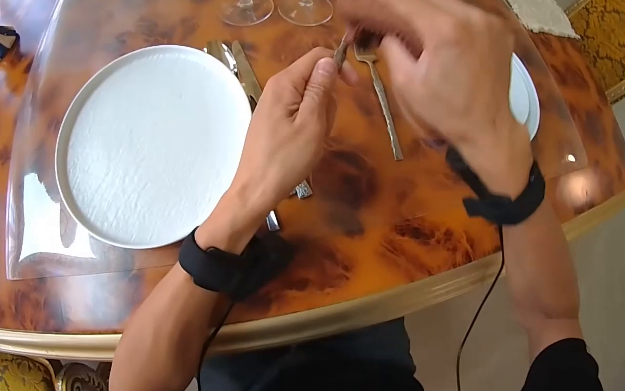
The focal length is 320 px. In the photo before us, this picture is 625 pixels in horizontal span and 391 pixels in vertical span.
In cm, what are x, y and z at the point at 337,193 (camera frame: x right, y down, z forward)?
(2.6, -0.3, 33.7)

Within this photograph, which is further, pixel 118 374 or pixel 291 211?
pixel 291 211

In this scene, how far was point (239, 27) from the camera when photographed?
39.0 cm

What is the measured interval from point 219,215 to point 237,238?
0.068ft

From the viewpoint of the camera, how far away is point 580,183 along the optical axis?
386 millimetres

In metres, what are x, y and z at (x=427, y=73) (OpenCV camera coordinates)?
(0.073, -0.076, 0.181)

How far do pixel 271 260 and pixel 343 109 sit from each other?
0.20 meters

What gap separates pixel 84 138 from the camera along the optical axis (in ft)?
0.95

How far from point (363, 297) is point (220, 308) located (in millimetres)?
144

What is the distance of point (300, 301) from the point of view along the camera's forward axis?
12.11 inches

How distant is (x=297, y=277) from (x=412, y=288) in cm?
12.4

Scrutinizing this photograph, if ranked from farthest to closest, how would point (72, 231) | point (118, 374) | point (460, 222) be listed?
point (460, 222) > point (72, 231) > point (118, 374)

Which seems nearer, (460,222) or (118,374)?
(118,374)

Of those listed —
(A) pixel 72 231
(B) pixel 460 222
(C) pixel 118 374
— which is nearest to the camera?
(C) pixel 118 374

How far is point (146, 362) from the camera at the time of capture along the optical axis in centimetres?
21.7

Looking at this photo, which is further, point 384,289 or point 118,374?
point 384,289

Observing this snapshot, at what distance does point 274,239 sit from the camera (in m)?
0.26

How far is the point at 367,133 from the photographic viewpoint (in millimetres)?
357

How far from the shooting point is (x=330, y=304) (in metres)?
0.31

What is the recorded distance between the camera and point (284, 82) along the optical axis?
21.7cm

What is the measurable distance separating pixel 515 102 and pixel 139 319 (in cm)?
50.8

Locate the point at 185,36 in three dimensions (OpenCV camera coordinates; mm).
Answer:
(-175, -215, 373)

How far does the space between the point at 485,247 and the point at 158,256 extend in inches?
14.51
